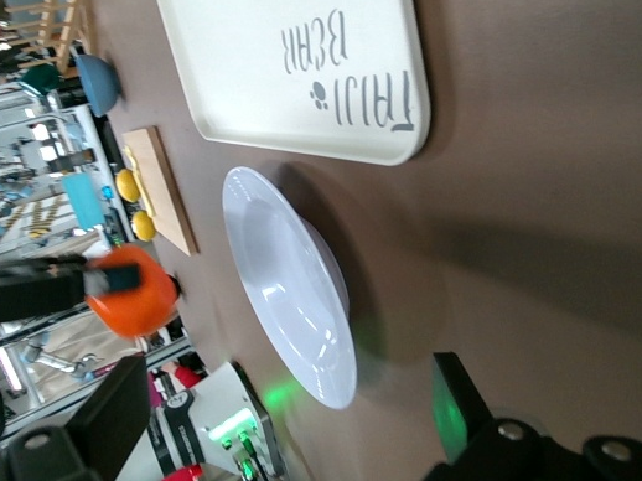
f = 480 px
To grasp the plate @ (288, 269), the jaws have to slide left.
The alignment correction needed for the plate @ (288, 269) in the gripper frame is 20 mm to the left and 55 mm down.
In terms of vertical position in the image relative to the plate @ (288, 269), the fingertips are further down.
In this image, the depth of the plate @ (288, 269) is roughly 461 mm.
